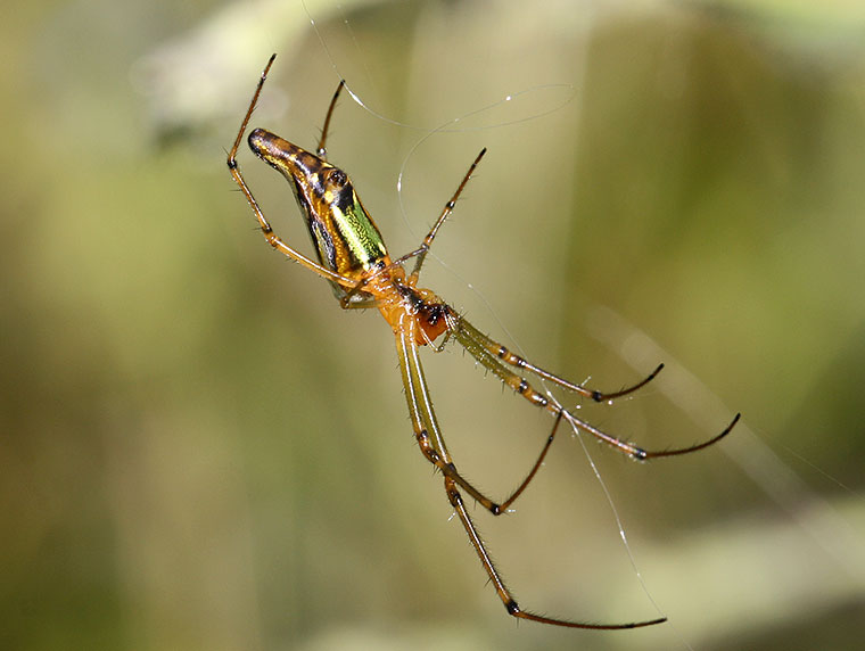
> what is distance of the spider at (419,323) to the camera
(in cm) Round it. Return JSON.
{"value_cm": 6}
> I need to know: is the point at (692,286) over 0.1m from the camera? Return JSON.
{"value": false}
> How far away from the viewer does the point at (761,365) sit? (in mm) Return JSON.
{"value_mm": 77}
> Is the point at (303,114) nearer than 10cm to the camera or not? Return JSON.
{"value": true}
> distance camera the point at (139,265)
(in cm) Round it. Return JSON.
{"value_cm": 8}
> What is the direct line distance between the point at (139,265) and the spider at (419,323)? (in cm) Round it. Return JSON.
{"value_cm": 3}
